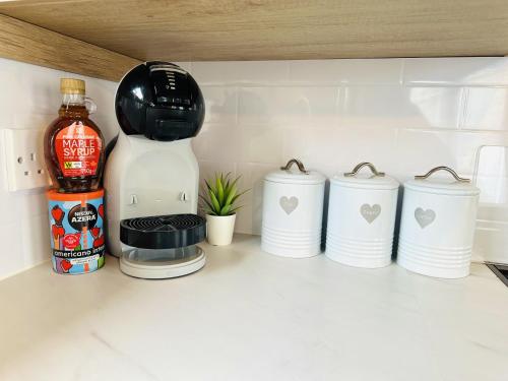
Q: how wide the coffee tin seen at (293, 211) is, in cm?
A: Around 9.8 centimetres.
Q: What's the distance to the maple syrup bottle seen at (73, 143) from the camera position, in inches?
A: Around 31.1 inches.
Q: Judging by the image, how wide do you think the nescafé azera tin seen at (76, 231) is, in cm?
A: Around 7.7 centimetres.
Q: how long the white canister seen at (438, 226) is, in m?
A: Around 0.168 metres.
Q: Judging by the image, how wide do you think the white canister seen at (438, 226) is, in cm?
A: Around 11.3 centimetres.
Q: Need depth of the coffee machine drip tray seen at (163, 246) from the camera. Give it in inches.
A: Around 31.3 inches.
